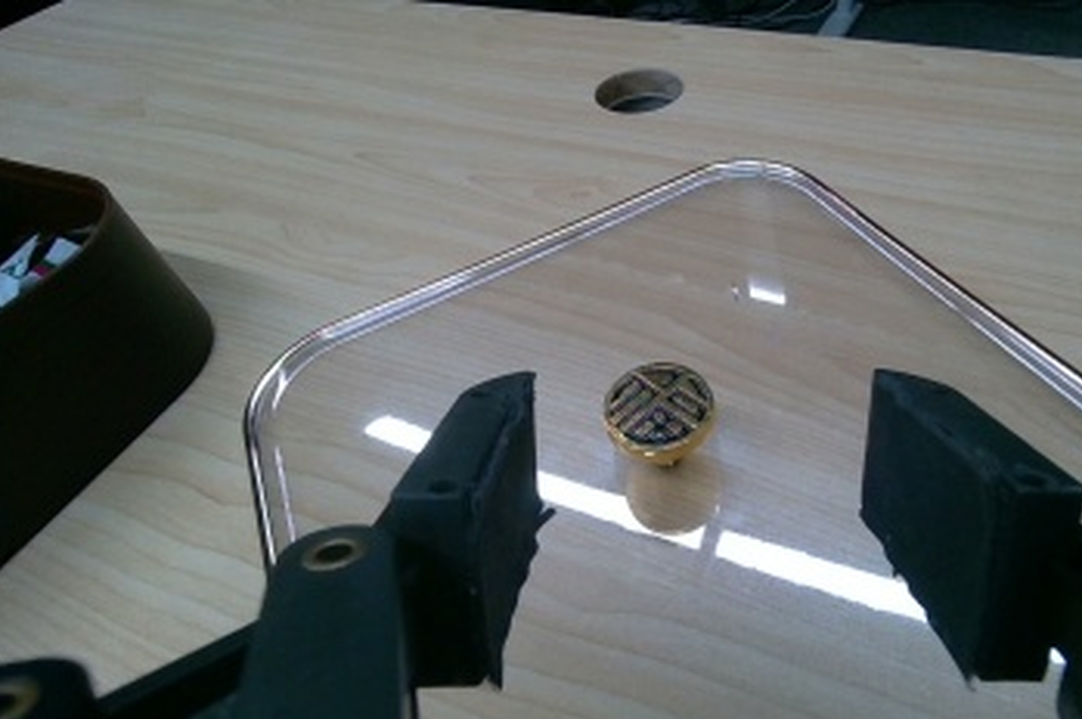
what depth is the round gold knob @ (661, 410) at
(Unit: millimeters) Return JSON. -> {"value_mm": 196}
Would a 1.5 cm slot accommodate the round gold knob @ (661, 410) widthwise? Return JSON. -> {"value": false}
